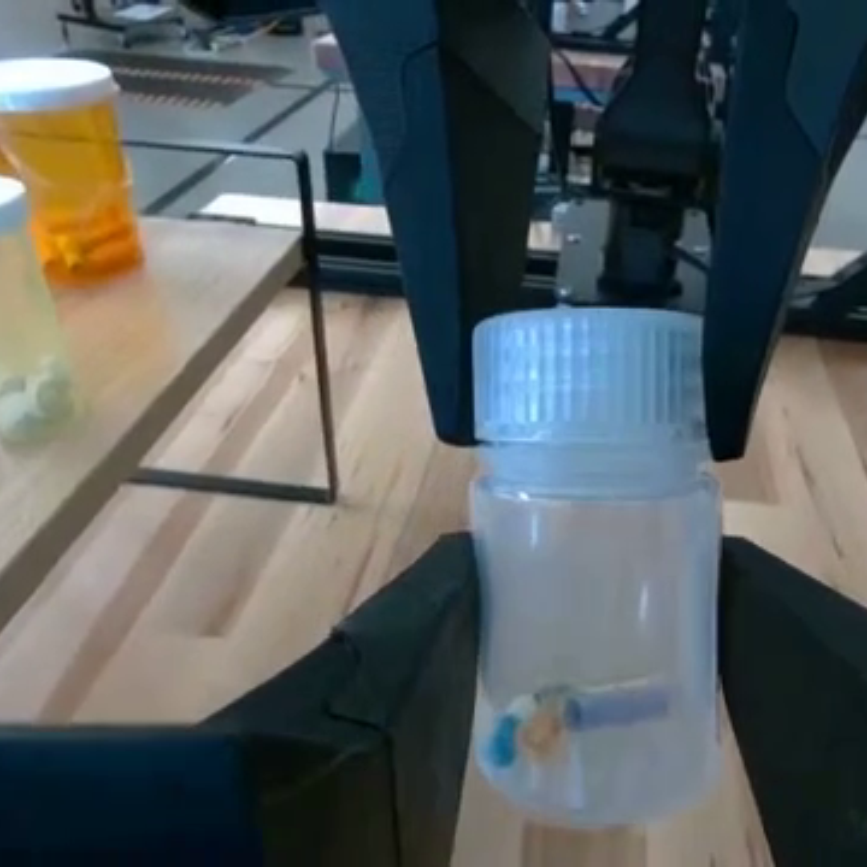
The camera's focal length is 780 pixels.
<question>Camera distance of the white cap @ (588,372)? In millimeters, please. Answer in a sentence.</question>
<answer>I'd say 94 millimeters.</answer>
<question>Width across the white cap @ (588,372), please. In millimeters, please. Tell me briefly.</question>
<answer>Best guess: 16 millimeters.</answer>
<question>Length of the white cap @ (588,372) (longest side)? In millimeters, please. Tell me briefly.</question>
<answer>Estimated 28 millimeters.</answer>
